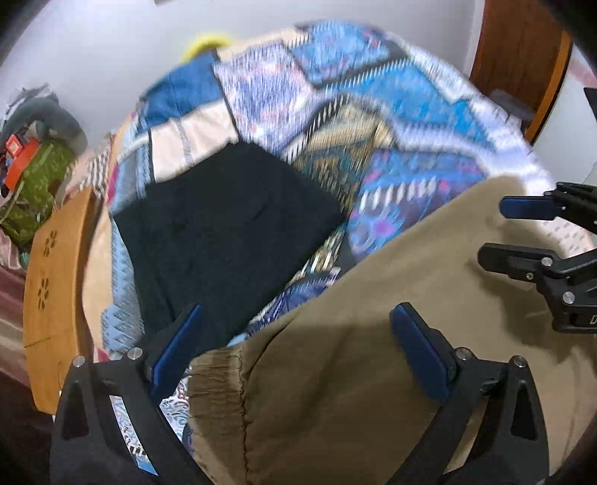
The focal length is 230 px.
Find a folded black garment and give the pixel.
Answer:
(223,224)

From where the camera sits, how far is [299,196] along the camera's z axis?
229mm

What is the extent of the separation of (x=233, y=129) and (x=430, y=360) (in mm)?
409

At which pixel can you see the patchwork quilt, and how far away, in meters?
[373,111], 0.207 meters

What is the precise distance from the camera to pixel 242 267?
22.2 centimetres

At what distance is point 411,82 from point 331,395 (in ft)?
1.593

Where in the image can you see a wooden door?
(524, 54)

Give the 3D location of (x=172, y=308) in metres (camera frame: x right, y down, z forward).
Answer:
(-0.132, 0.069, 0.210)

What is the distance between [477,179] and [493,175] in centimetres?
7.4

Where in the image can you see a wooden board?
(54, 280)

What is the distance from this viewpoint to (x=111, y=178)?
1.069ft

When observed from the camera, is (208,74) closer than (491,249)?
No

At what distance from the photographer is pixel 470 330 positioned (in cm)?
9.1

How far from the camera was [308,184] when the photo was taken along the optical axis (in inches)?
8.98

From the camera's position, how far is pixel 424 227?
5.42 inches

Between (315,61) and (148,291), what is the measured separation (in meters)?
0.502

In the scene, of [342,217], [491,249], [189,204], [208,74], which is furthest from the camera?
[208,74]

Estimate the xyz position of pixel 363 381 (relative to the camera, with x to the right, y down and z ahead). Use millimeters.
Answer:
(31, 67, 94)

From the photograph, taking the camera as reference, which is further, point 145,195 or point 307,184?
point 145,195

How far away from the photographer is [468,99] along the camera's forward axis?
277 millimetres

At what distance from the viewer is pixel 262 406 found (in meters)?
0.096
